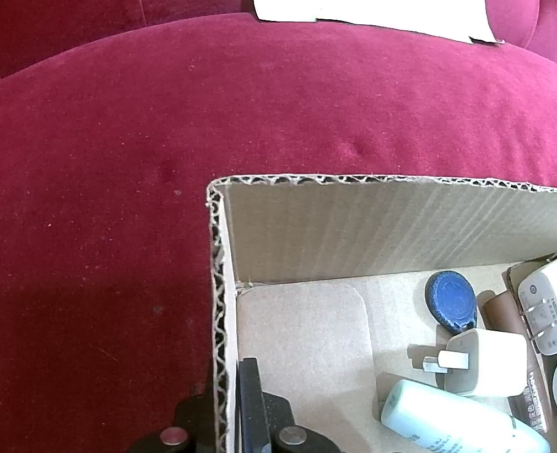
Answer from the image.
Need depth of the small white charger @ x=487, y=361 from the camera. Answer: About 4.2 inches.
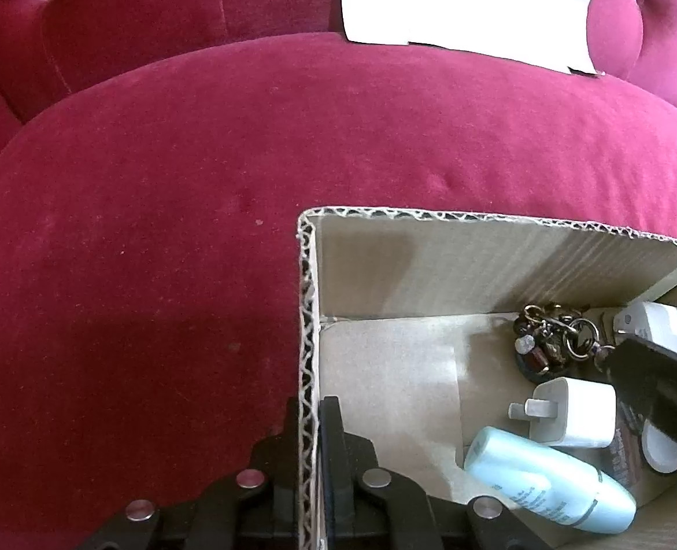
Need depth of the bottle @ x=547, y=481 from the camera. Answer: About 3.8 inches.
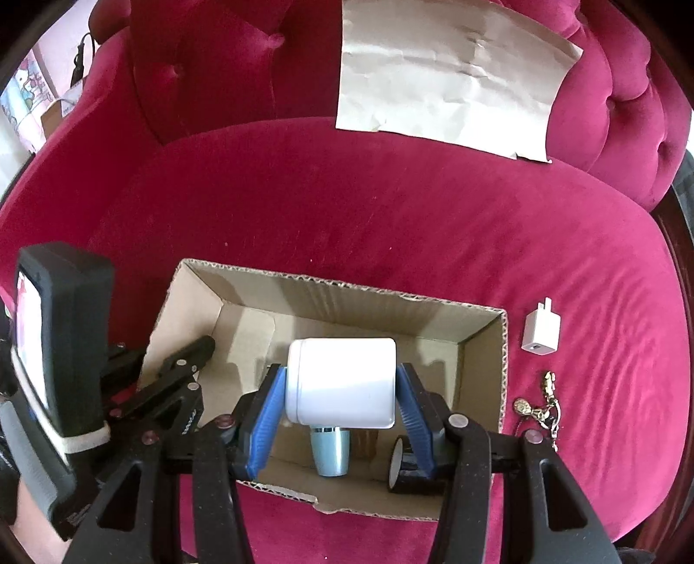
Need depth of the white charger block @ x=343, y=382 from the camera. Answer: About 4.5 inches.
